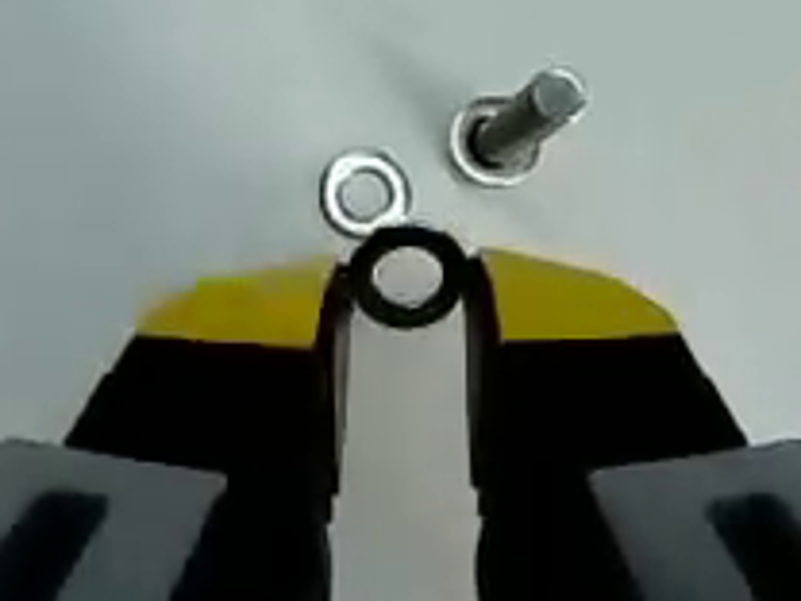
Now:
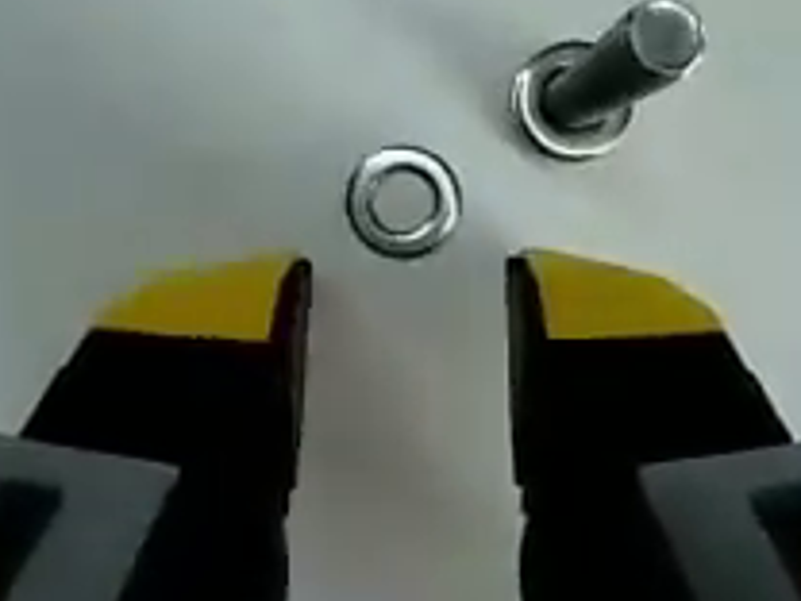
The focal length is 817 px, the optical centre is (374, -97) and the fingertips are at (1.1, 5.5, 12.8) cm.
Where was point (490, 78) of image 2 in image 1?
[434, 115]
